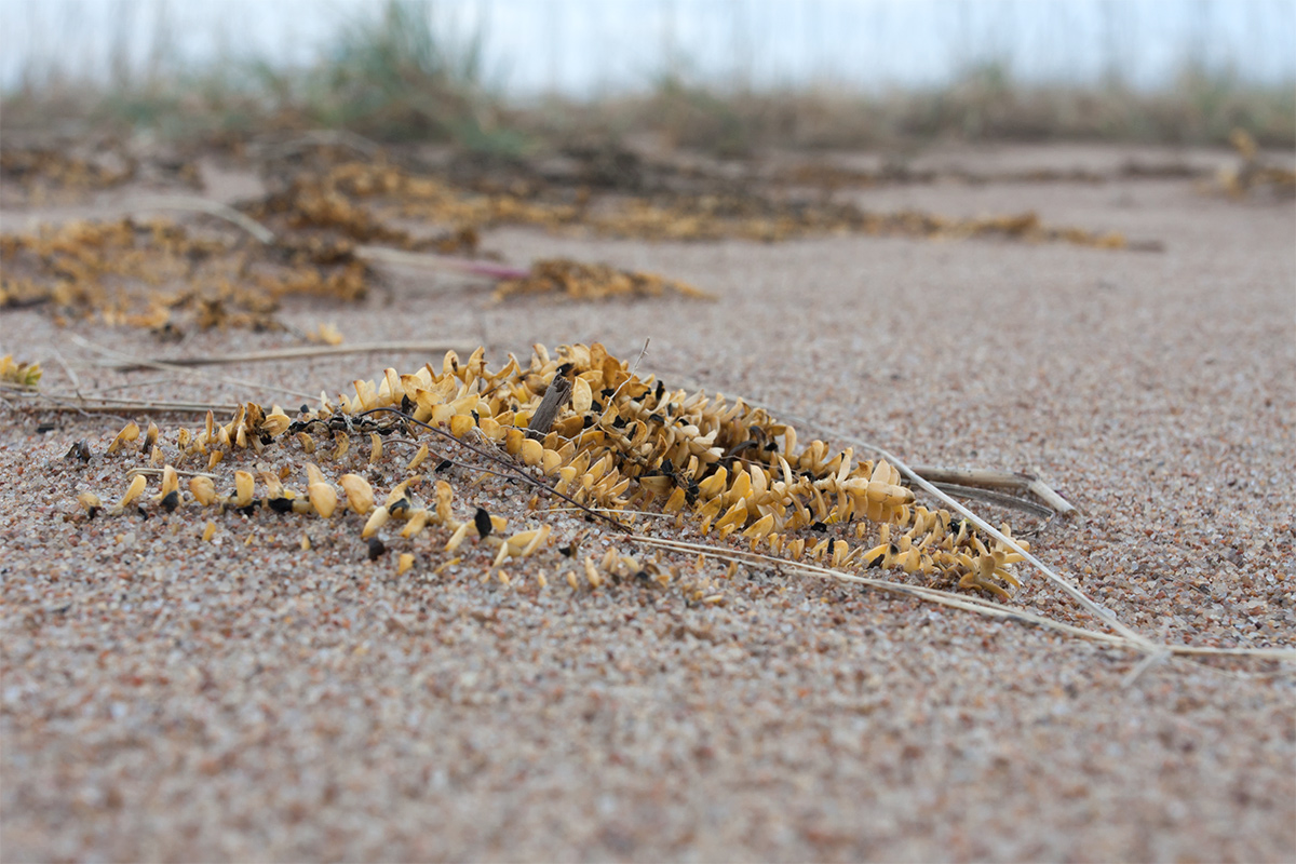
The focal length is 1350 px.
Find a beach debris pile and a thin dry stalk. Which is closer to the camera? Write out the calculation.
Beach debris pile: at (566, 467), depth ≈ 41.4 cm
Thin dry stalk: at (281, 355), depth ≈ 57.1 cm
Depths: 41.4 < 57.1
Closer: beach debris pile
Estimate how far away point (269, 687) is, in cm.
33.3
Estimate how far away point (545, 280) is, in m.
0.708
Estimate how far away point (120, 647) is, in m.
0.341
